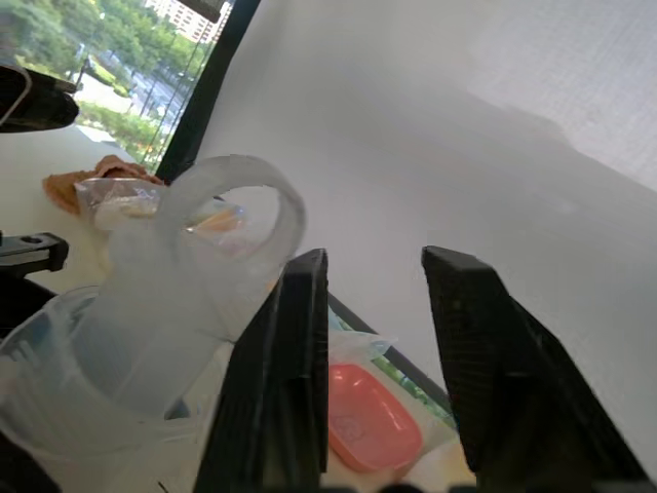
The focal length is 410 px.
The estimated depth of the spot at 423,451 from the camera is 17.1 in.
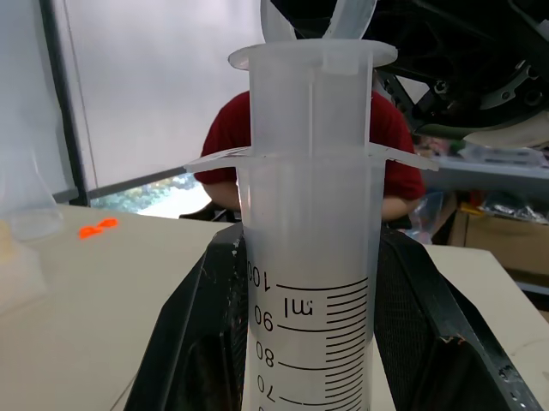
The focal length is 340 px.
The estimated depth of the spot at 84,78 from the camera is 34.1 in.
